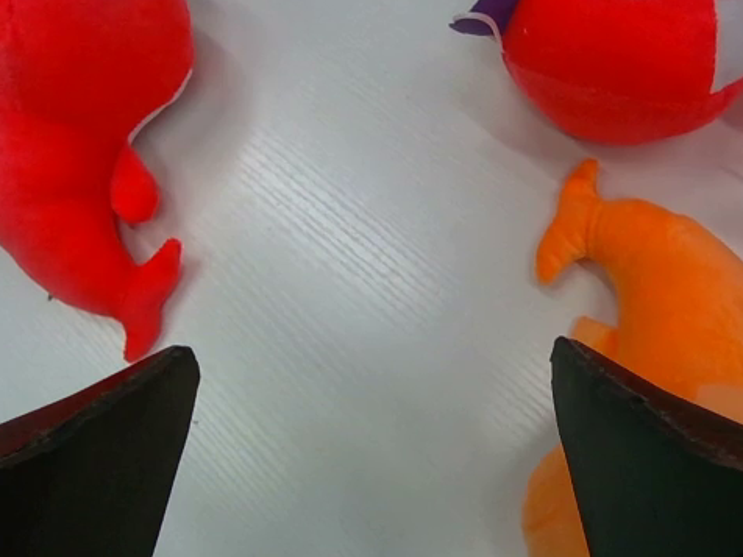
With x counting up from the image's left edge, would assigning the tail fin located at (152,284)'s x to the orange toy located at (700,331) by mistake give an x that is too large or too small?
too small
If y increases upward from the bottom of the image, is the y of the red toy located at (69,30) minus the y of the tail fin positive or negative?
positive
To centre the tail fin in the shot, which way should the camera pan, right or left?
left
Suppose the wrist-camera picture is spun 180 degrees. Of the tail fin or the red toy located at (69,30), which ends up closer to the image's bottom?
the red toy
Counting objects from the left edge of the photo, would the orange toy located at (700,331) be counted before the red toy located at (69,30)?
no
